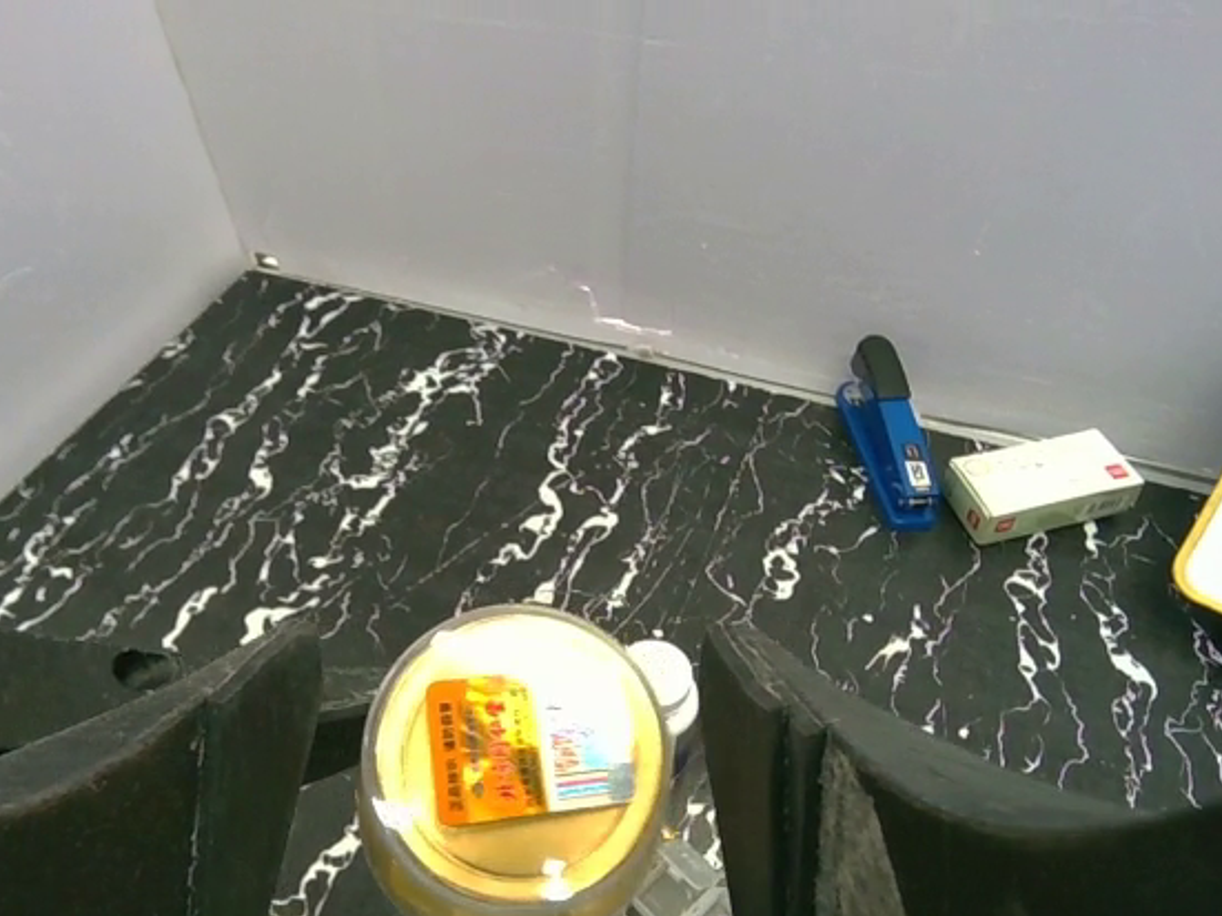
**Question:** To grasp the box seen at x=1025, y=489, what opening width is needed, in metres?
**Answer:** 0.06 metres.

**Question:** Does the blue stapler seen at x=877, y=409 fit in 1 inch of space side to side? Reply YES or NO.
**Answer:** NO.

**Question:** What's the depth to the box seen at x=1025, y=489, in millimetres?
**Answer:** 581 millimetres.

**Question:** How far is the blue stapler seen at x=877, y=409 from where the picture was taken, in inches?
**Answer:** 25 inches.

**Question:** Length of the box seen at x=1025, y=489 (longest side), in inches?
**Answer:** 5 inches.

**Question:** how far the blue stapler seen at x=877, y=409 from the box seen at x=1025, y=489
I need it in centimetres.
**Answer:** 11 centimetres.

